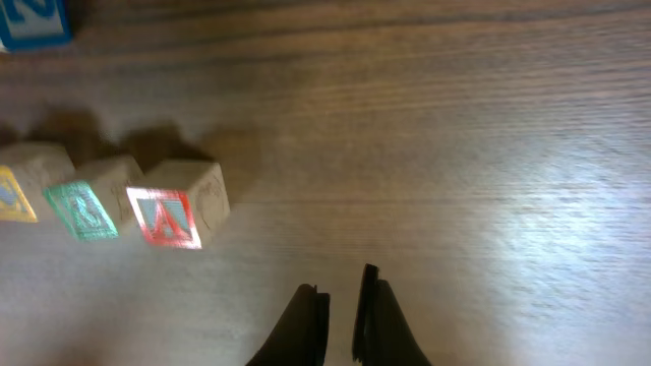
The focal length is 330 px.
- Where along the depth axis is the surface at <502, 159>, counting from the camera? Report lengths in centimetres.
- 14 cm.
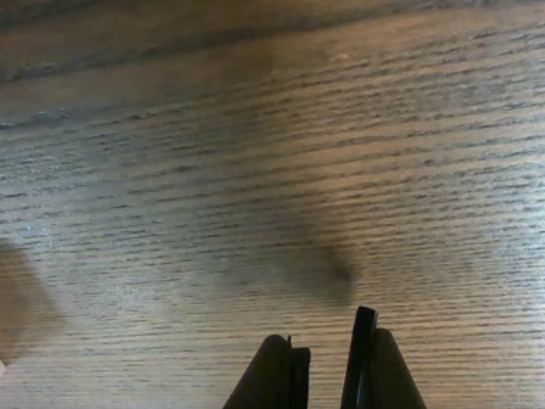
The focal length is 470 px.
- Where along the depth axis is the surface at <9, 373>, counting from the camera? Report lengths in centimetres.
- 15 cm.
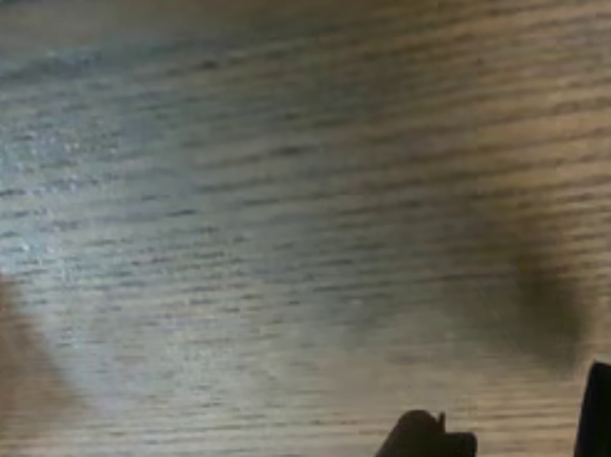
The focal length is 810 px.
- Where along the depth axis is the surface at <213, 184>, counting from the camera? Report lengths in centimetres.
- 11 cm.
